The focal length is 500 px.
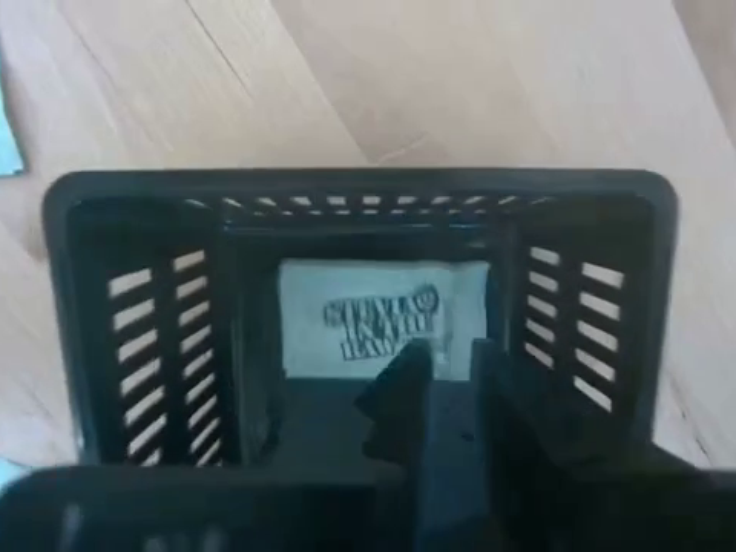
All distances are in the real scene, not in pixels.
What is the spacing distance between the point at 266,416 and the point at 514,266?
86mm

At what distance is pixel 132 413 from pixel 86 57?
93 millimetres

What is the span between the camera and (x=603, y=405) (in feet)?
0.357

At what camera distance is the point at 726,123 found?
0.139 meters

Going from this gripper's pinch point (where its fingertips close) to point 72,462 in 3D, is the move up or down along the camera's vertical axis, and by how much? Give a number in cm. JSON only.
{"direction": "down", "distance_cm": 3.9}

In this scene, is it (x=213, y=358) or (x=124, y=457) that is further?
(x=213, y=358)

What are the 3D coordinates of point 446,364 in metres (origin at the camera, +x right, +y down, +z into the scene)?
(0.023, 0.026, 0.147)

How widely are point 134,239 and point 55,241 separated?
17mm

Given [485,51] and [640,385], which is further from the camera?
[485,51]

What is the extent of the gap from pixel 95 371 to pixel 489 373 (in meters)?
0.074

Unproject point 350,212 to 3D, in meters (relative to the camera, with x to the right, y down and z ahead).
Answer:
(-0.004, -0.015, 0.120)

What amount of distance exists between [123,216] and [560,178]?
82 millimetres

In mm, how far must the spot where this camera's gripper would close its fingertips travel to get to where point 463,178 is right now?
40

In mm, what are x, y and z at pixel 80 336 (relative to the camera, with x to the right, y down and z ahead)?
(-52, 11, 94)

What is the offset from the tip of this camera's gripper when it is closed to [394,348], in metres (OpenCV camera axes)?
(-0.009, 0.002, 0.038)

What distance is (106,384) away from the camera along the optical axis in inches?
3.98

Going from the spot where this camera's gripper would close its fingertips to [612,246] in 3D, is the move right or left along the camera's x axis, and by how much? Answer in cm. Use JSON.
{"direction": "right", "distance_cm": 3.4}

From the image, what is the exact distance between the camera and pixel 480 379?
3.58 inches

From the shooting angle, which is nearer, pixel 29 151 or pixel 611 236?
pixel 611 236

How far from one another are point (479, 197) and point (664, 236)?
0.035 meters

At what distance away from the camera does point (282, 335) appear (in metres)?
0.147

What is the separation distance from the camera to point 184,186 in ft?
0.294

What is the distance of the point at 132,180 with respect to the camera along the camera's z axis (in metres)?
0.089

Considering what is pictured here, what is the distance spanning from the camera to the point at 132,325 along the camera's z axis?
10.8 cm

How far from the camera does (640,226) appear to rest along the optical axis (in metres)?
0.093
